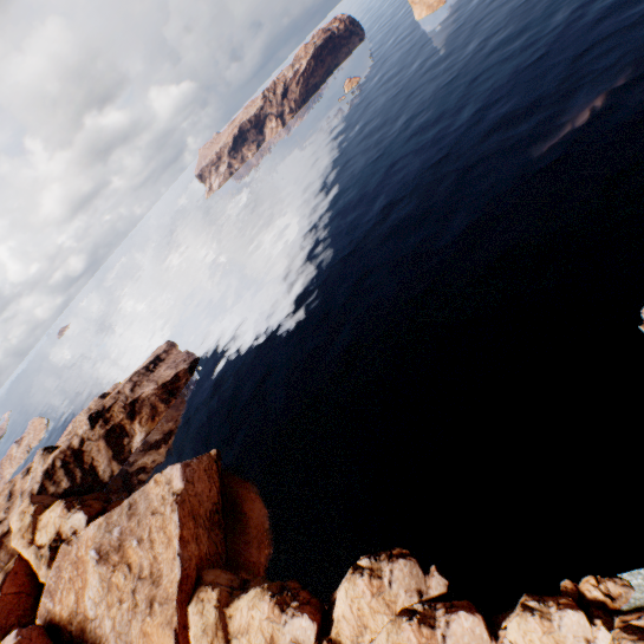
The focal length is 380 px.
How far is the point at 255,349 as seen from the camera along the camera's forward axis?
6190 cm

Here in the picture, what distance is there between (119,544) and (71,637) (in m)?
12.9

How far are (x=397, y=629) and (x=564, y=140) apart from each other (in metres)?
50.7

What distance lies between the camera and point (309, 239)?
75.6 metres

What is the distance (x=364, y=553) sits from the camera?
96.4 feet

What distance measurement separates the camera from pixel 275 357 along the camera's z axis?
56.3 meters

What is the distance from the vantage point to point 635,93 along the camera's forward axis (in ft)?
141

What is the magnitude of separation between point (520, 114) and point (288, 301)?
1658 inches

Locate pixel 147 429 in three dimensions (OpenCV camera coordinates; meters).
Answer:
(-33.12, 20.32, 68.34)

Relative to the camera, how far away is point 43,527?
54504 millimetres

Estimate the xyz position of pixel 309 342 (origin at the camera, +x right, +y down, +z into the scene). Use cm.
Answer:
(-206, 296, 5323)

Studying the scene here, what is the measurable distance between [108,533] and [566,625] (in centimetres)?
4307

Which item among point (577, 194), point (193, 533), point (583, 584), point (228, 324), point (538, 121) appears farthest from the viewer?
point (228, 324)

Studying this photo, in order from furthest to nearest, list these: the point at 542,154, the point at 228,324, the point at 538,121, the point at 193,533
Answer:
the point at 228,324, the point at 538,121, the point at 542,154, the point at 193,533

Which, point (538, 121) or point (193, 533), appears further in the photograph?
point (538, 121)

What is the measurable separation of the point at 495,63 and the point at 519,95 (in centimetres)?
1672

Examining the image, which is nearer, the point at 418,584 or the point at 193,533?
the point at 418,584

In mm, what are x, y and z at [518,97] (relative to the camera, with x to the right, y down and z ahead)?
(27733, -31885, 57641)

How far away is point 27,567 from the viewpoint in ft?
171

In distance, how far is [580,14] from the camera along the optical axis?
60684mm

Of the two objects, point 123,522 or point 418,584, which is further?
point 123,522

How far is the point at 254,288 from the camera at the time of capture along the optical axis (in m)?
78.3

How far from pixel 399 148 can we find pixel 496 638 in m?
73.2
